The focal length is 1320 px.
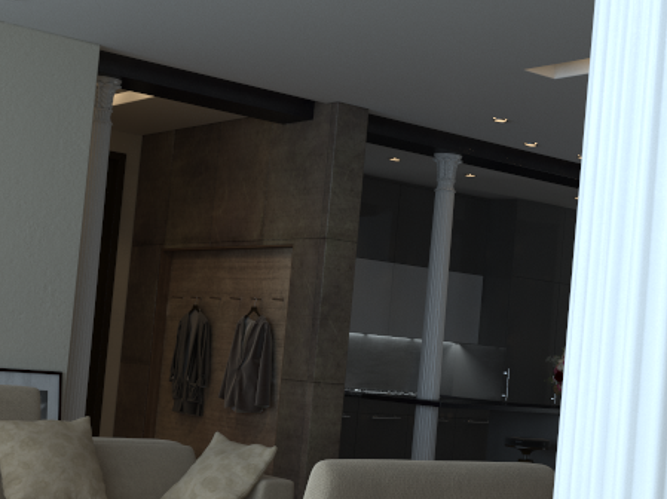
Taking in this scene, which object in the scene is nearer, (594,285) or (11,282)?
(594,285)

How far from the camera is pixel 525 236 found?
1344 centimetres

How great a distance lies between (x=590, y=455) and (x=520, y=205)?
12666mm

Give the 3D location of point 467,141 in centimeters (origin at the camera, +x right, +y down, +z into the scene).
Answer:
(106, -85, 1041)

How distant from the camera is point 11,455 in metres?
6.17

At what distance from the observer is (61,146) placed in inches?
322

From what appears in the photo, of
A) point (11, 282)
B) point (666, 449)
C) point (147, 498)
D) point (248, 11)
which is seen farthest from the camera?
point (11, 282)

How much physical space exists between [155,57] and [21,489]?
11.0 ft

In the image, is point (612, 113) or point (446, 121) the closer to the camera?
point (612, 113)

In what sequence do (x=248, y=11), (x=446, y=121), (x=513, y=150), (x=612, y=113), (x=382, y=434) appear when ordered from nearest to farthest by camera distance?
(x=612, y=113) → (x=248, y=11) → (x=446, y=121) → (x=513, y=150) → (x=382, y=434)

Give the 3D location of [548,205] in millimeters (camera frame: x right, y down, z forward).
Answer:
(2250, -461, 13652)

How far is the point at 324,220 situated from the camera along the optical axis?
9303 millimetres

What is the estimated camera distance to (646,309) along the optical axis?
87 cm

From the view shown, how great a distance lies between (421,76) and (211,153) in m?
2.89

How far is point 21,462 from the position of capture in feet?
20.2

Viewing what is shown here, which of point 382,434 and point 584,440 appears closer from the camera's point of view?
point 584,440

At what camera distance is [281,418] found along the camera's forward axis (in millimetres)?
9448

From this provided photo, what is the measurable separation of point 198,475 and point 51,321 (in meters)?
2.06

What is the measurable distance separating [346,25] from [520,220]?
6521 mm

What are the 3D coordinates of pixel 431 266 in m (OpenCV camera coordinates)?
(0.78, 0.14, 10.44)

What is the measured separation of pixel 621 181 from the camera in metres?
0.89

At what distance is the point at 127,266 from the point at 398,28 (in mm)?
5122

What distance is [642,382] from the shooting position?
2.84 ft
